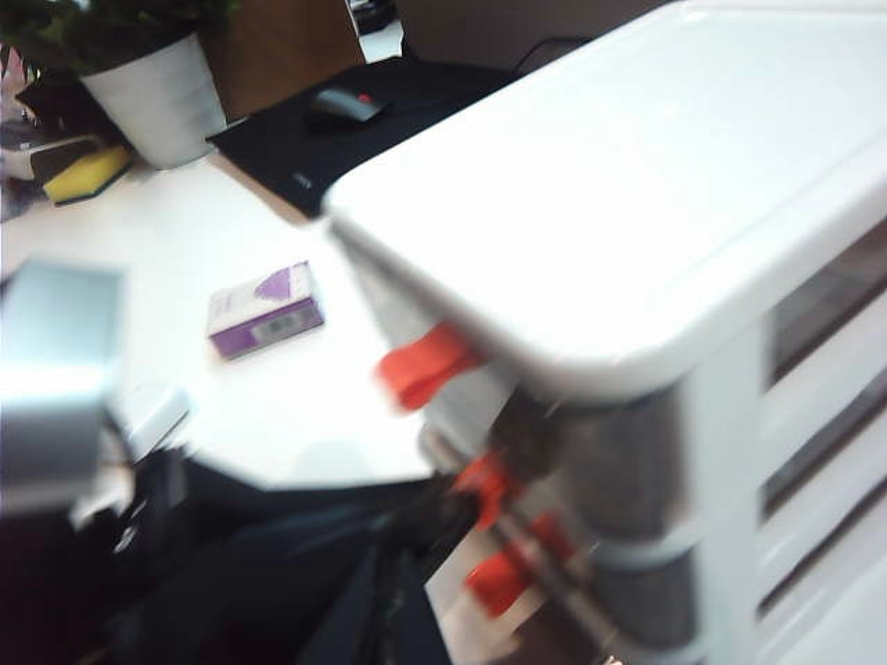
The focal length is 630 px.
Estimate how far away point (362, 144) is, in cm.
63.8
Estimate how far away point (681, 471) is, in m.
0.121
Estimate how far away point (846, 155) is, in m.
0.128
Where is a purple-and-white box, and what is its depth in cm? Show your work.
Location: (272, 308)
Edge pixels: (208, 331), (315, 292)
Size in pixels = √((315 - 208)² + (331 - 292)²) = 114 px
Actual size ≈ 7.5 cm
Depth = focal length × actual size / size in pixels = 630 × 7.5 / 114 = 41.4 cm
